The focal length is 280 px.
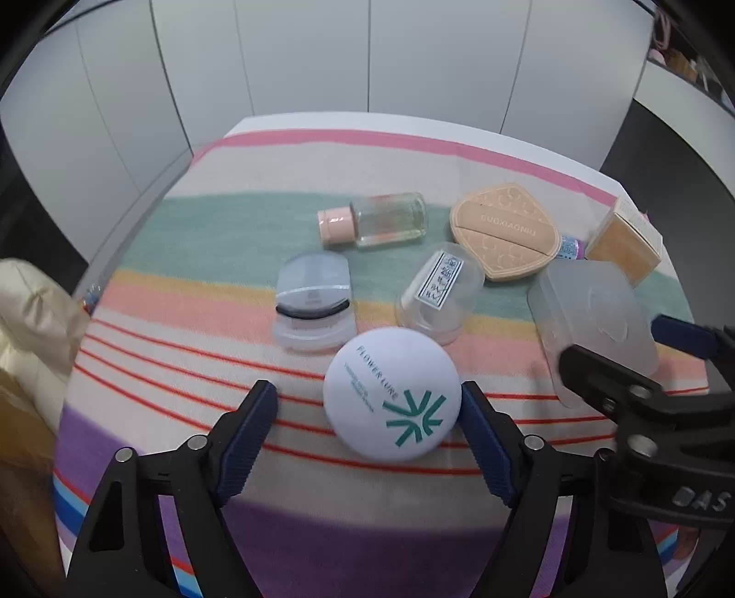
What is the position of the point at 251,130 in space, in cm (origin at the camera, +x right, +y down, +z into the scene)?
(-13.0, -20.5, 25.5)

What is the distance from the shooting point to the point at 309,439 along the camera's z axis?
0.364ft

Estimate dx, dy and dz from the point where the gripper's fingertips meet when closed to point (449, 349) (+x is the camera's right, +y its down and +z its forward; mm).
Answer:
(41, -16, 1)

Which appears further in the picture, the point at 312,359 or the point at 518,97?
the point at 518,97

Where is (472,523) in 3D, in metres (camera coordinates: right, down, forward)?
(0.047, 0.092, 0.090)

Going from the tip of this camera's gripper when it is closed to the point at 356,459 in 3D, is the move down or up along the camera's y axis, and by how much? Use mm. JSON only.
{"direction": "down", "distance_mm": 28}

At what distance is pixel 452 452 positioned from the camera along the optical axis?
0.354 feet

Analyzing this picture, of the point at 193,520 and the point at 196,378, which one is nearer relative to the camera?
the point at 193,520

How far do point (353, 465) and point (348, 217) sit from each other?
0.395 feet

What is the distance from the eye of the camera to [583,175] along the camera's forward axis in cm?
23.7

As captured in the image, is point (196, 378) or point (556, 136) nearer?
point (196, 378)

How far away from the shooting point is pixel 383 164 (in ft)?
0.68

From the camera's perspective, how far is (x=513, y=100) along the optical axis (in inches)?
24.71

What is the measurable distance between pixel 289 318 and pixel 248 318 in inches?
1.24

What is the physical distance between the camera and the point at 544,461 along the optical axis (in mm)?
61

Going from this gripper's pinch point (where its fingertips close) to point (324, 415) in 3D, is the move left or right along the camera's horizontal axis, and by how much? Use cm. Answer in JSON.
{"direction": "left", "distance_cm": 1.8}

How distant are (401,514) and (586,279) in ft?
0.50

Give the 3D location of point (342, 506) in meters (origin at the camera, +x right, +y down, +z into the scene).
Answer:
(-0.009, 0.081, 0.097)

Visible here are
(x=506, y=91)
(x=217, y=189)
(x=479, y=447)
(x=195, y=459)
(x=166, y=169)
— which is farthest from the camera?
(x=166, y=169)

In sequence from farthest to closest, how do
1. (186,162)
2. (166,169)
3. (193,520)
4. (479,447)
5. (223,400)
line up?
(186,162) → (166,169) → (223,400) → (479,447) → (193,520)

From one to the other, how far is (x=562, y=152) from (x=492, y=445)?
3.643ft

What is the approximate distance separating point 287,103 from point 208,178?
902 mm

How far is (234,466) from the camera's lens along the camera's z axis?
0.228 feet

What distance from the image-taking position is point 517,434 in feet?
0.25

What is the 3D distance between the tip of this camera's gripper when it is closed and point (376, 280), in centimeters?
5.5

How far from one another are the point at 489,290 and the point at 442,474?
0.10 m

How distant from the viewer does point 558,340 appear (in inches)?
4.60
